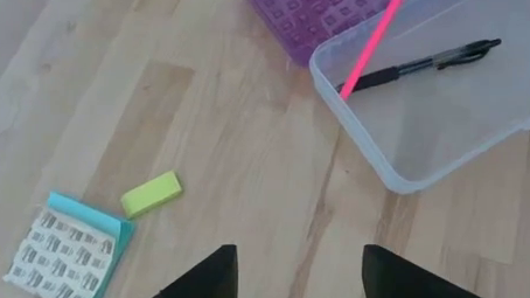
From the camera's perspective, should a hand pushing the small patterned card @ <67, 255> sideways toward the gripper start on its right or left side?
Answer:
left
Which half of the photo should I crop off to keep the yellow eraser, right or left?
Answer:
right
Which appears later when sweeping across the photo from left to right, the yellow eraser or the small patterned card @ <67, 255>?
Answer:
the yellow eraser
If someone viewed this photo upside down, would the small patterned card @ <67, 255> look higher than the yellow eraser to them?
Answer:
yes
